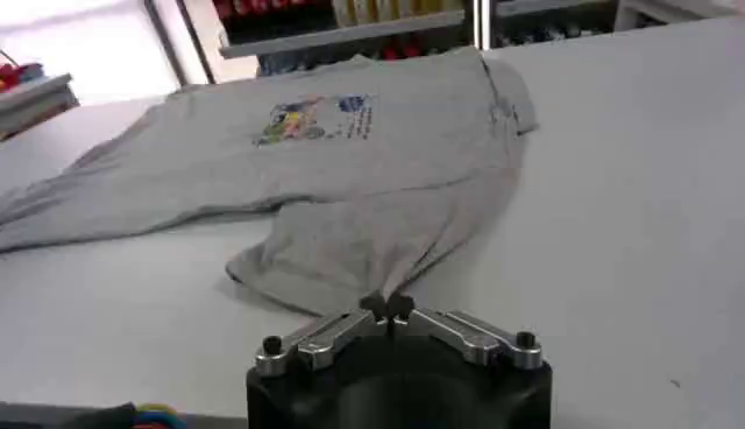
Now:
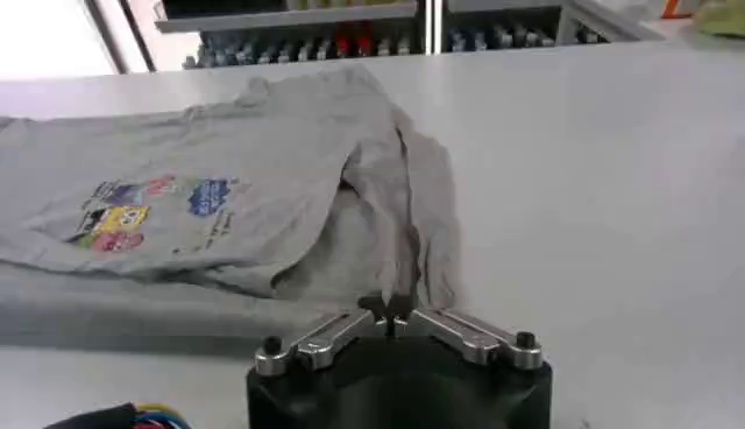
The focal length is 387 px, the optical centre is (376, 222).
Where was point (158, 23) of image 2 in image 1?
[222, 50]
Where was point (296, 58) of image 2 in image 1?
hidden
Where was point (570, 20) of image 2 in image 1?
[629, 10]
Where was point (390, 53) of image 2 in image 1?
hidden
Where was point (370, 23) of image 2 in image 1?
[418, 35]
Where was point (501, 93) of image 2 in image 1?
[555, 80]
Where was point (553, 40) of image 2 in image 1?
[610, 36]
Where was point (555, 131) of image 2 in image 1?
[616, 110]
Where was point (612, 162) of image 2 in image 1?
[682, 136]
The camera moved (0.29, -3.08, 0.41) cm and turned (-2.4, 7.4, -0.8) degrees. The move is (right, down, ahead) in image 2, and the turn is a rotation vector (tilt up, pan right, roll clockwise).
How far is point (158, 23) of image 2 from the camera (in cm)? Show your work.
In image 1: (222, 50)
Lens distortion: small
Without the rotation = (222, 50) rotated by (2.4, -7.4, 0.8) degrees = (159, 16)
Parallax in y = 16 - 23 = -7 px, too small to triangulate
Estimated depth ≈ 132.1 cm
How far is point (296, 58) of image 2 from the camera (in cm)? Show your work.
In image 1: hidden, so can't triangulate
Estimated depth ≈ 138.0 cm
